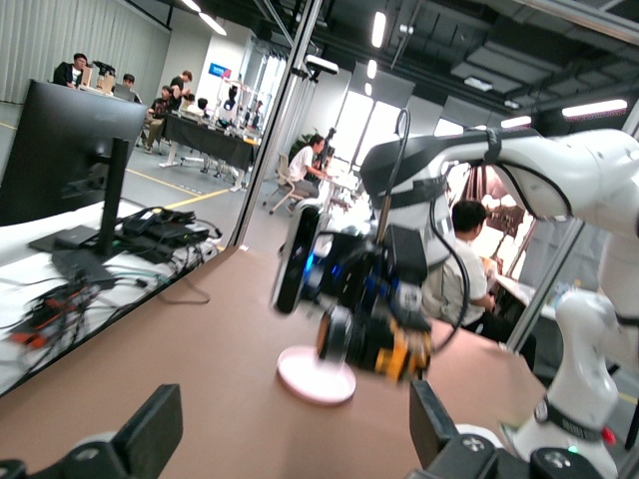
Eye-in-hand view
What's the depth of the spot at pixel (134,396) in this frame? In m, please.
0.646 metres
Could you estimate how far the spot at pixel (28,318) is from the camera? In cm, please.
68.0 centimetres
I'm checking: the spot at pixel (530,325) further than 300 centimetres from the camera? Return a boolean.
False
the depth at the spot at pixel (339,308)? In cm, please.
40.7 centimetres
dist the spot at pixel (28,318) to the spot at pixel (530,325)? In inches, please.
63.0 inches
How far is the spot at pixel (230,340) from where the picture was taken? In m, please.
0.904 metres
